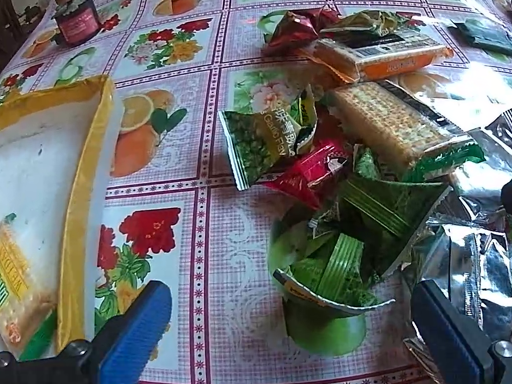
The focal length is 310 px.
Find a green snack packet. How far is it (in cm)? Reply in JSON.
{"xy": [258, 139], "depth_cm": 17.1}
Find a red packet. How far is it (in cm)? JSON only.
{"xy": [305, 178], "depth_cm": 16.0}
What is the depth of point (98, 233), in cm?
16.0
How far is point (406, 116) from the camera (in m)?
0.161
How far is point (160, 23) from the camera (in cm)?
29.7
